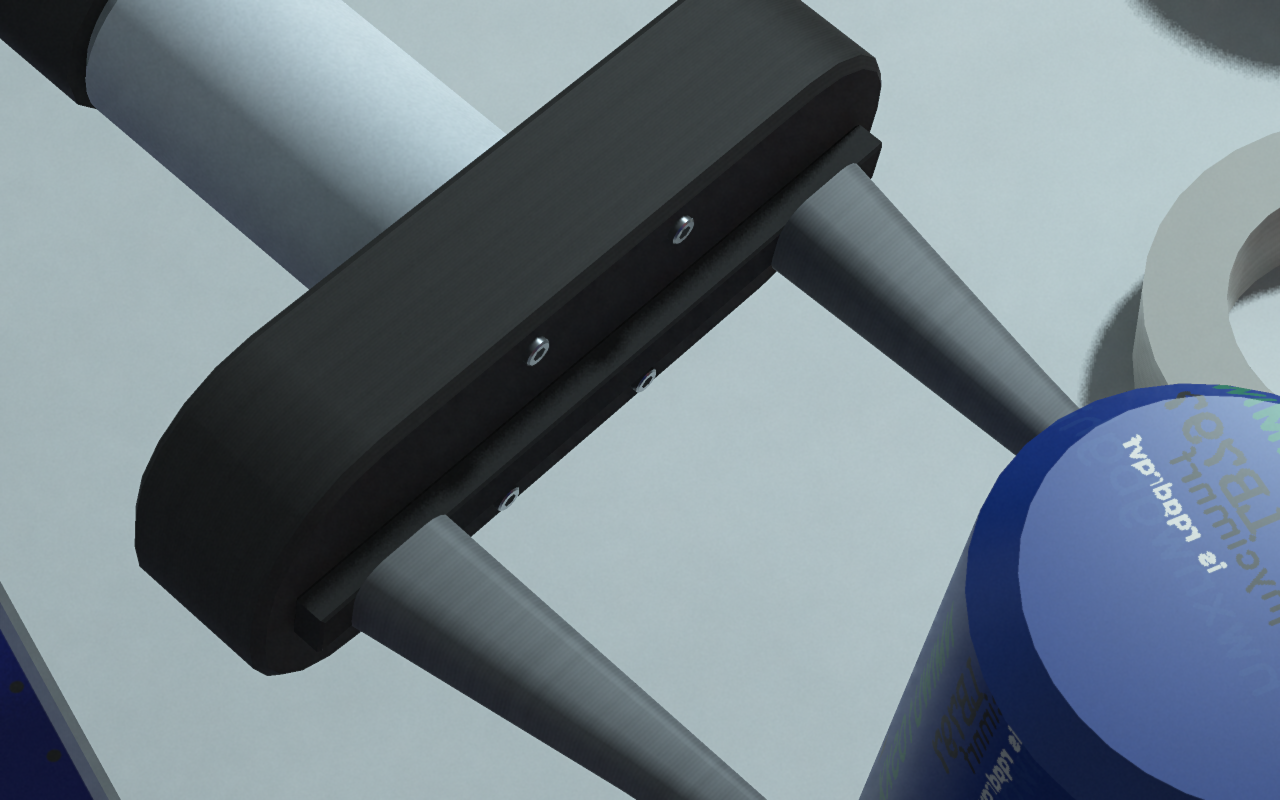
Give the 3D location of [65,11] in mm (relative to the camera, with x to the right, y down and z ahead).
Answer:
(-94, -64, 566)

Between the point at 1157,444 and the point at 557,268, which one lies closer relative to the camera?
the point at 1157,444

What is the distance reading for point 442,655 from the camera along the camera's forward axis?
51.8 cm

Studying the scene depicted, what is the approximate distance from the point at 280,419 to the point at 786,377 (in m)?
0.296

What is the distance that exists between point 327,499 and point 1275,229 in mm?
351

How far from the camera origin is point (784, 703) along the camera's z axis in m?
0.740

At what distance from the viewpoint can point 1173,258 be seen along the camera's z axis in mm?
779

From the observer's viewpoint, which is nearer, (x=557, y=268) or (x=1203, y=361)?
(x=557, y=268)

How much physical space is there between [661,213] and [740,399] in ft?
0.828

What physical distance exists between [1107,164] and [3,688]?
3.185ft

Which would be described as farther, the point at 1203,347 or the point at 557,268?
the point at 1203,347

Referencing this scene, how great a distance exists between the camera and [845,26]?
33.71 inches

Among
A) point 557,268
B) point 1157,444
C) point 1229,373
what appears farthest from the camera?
point 1229,373

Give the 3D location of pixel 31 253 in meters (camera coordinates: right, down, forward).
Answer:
(-0.145, -0.035, 0.819)

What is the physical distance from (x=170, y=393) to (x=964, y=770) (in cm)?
35.5

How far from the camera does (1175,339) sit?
2.511 feet

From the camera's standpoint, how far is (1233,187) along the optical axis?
0.791 meters

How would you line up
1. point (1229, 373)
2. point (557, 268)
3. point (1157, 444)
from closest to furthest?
point (1157, 444), point (557, 268), point (1229, 373)

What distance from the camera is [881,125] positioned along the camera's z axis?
2.745 feet

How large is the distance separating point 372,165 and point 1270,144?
0.314 meters

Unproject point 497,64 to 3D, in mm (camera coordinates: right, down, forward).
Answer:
(-35, -83, 851)

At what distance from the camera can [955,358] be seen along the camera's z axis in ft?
1.832

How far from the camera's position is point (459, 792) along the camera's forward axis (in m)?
0.728
